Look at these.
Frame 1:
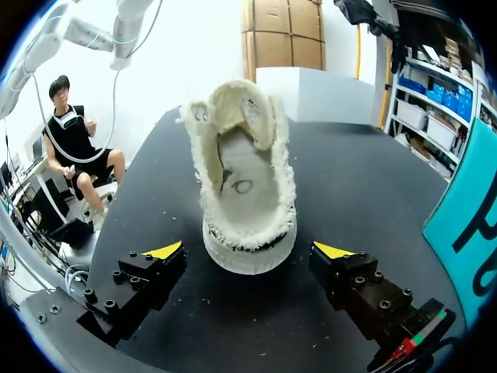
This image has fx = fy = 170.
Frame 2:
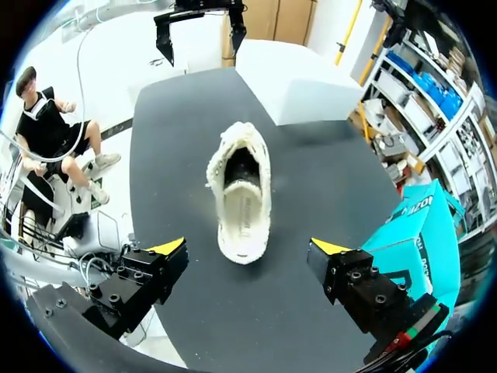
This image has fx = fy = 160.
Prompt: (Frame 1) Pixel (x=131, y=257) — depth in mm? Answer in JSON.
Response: {"result_mm": 68}

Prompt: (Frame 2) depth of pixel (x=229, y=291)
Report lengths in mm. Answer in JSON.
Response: {"result_mm": 220}

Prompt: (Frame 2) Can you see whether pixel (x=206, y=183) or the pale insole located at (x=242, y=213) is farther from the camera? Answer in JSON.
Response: {"result": "pixel (x=206, y=183)"}

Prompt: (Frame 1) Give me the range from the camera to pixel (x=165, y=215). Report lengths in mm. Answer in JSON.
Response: {"result_mm": 165}

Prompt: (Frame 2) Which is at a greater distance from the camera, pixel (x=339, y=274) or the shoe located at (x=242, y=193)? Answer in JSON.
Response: {"result": "shoe located at (x=242, y=193)"}

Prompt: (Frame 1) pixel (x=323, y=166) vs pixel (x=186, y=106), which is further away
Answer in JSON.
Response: {"result": "pixel (x=323, y=166)"}

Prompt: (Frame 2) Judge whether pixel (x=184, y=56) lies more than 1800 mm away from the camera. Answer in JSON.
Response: {"result": false}

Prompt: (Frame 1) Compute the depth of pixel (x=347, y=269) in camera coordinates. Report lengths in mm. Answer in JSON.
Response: {"result_mm": 61}

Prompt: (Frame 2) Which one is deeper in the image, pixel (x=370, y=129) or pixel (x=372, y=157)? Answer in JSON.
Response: {"result": "pixel (x=370, y=129)"}

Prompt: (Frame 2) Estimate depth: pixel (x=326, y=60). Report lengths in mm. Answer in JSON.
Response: {"result_mm": 434}

